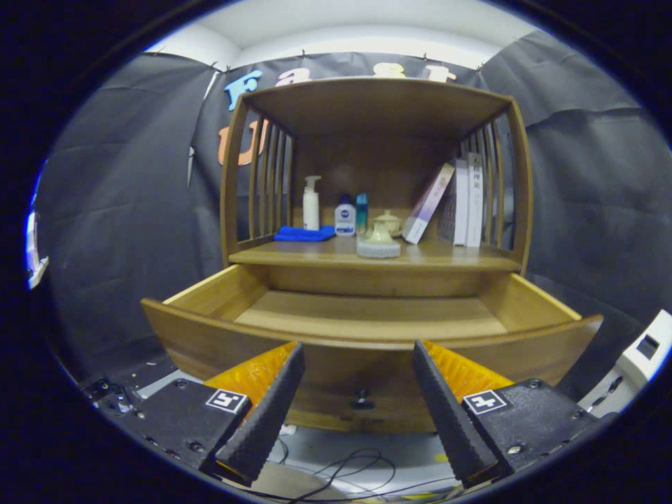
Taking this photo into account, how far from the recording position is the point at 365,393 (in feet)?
0.512

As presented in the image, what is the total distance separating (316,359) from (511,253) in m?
0.402

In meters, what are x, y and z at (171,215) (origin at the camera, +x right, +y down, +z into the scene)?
(-0.838, -0.215, 0.923)

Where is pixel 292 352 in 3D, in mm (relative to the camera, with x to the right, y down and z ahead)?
(-29, 70, 127)

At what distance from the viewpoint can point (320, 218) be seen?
0.727m

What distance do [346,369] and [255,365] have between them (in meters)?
0.077

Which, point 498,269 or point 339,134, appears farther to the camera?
point 339,134

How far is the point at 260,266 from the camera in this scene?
469 mm

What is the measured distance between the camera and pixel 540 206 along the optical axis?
2.221ft

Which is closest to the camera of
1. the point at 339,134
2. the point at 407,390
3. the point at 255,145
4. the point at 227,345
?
the point at 407,390

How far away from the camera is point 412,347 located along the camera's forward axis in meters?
0.143

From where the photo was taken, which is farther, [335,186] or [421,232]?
[335,186]

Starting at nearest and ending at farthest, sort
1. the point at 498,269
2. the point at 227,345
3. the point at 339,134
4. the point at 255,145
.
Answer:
the point at 227,345
the point at 498,269
the point at 255,145
the point at 339,134

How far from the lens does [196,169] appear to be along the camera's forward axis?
1.022m

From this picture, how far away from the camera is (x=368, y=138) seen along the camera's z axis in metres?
0.638

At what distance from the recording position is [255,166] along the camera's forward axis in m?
0.464

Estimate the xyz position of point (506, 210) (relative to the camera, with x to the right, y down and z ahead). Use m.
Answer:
(0.810, -0.245, 0.867)

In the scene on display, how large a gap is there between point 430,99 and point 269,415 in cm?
56.4

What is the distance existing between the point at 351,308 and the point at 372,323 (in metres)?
0.066

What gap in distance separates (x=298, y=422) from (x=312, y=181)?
2.128 feet

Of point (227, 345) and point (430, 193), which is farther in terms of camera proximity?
point (430, 193)

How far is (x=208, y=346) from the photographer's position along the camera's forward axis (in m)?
0.187

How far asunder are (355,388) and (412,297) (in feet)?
1.127
